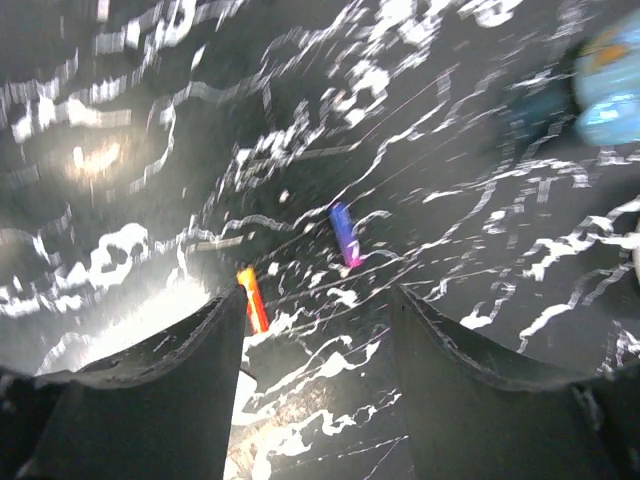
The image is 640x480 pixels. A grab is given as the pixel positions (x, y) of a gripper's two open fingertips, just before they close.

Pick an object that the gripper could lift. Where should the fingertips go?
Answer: [[322, 243], [366, 228]]

